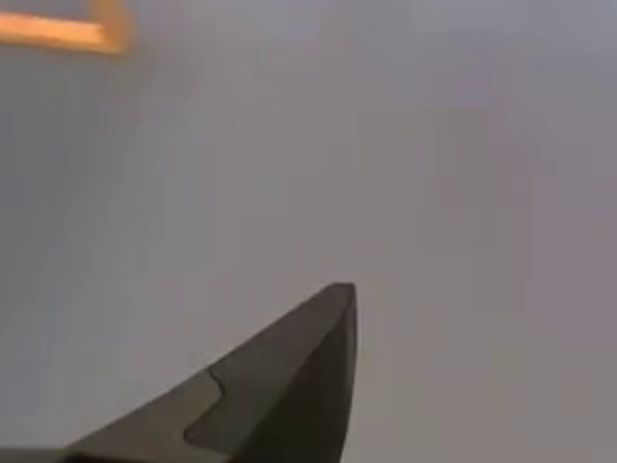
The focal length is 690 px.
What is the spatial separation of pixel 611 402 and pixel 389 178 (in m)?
0.184

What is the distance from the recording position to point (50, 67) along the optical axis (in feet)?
1.673

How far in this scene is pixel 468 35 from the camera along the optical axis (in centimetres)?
49.9

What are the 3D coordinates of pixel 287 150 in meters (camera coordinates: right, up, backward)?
(-0.012, 0.052, -0.448)

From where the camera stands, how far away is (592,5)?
0.512 metres

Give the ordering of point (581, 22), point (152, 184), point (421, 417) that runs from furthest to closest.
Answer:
1. point (581, 22)
2. point (152, 184)
3. point (421, 417)

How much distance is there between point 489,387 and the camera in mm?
344

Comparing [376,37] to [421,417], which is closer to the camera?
[421,417]

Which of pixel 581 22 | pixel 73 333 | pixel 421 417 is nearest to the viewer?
pixel 421 417

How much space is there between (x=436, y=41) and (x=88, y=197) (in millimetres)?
260

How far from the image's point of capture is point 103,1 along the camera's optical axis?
1.580 ft

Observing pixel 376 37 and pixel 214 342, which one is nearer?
pixel 214 342

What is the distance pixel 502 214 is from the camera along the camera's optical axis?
40.4 cm

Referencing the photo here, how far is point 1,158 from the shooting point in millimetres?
463

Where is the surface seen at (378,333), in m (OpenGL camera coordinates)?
(0.038, -0.054, -0.367)

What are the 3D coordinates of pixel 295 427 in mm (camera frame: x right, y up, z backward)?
(-1, -20, -75)

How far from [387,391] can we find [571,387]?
9.3 cm

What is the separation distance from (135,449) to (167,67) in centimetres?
46.8

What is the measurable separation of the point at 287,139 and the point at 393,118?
0.236ft

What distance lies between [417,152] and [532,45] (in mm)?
140

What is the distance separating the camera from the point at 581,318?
1.179 ft

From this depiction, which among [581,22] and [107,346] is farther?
[581,22]

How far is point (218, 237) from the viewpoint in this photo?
1.356ft
